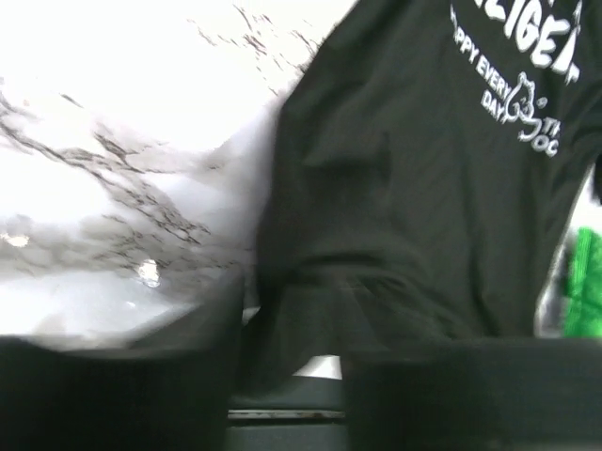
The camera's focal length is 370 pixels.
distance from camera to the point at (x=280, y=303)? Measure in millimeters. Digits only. 215
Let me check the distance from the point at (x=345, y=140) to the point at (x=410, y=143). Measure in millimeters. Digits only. 64
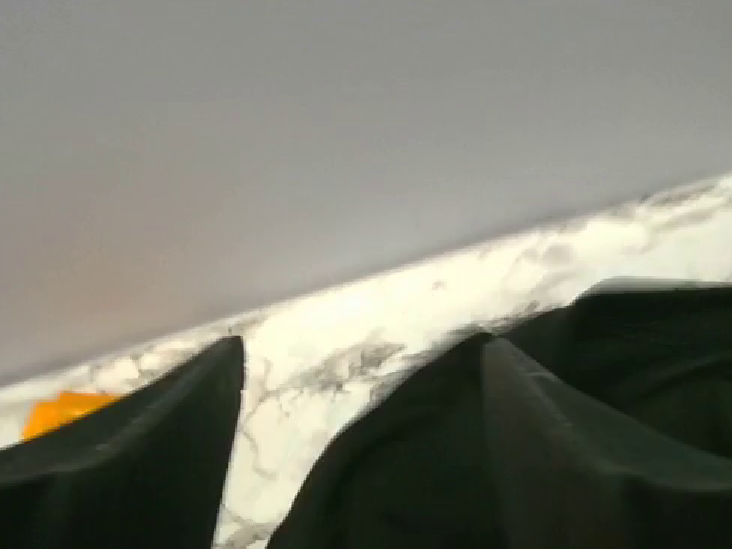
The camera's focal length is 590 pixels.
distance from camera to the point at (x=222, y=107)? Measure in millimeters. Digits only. 373
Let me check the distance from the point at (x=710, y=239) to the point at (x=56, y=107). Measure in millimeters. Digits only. 531
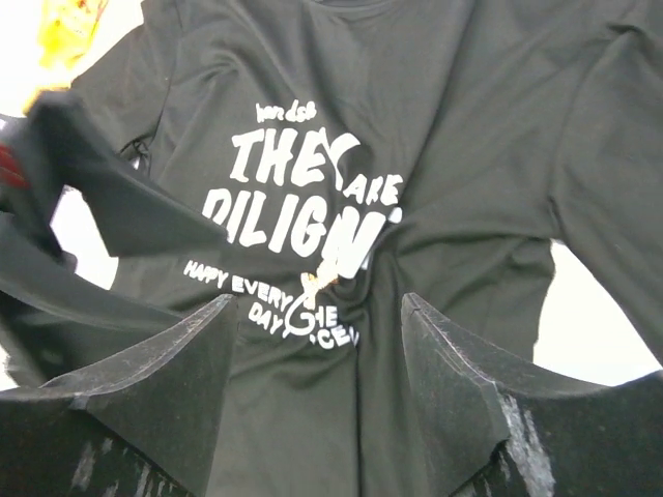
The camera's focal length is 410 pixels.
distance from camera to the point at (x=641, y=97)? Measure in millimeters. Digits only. 227
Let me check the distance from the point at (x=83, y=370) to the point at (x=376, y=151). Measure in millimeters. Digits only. 251
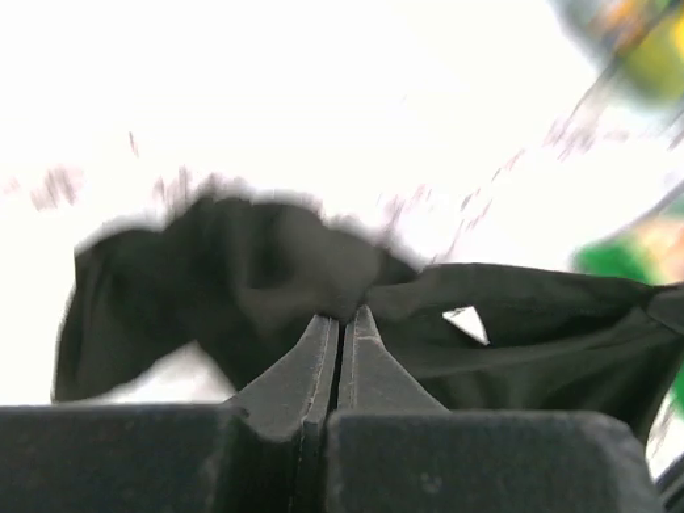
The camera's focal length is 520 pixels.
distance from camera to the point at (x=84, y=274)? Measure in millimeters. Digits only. 283
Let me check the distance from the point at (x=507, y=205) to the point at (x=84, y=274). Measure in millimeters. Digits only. 308
